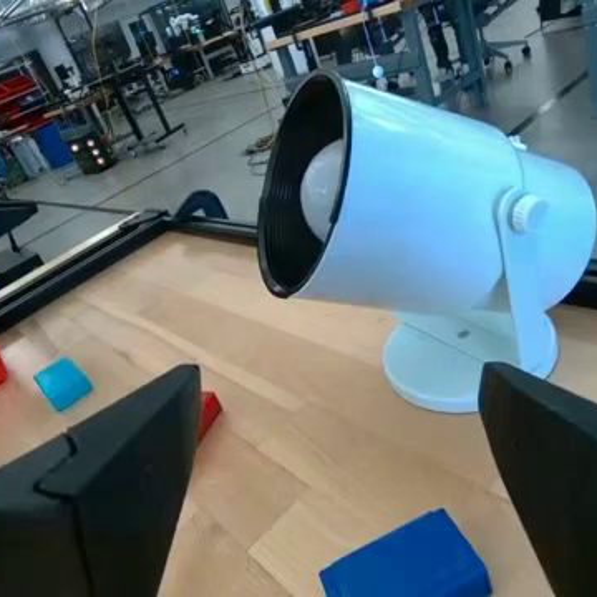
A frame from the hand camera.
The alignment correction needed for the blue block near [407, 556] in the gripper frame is 1 inch right and 5 inches down.
